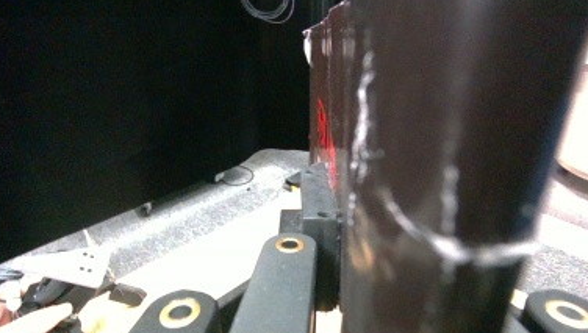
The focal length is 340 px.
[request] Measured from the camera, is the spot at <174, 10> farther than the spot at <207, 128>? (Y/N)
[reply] N
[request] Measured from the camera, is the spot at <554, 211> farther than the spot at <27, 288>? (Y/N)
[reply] Y
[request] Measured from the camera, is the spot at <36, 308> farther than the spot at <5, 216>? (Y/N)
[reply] N
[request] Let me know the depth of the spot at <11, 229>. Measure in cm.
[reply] 118.5 centimeters
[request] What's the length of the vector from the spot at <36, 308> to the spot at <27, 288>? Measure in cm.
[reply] 2.3 centimeters
